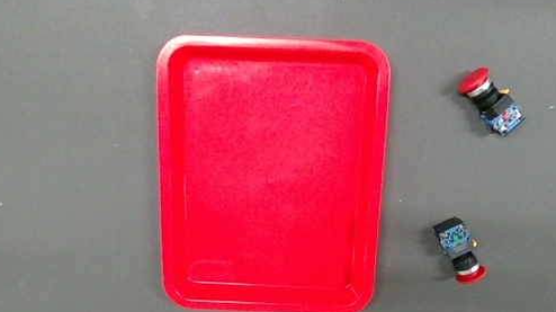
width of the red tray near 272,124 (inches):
10.4
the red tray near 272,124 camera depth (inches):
20.7
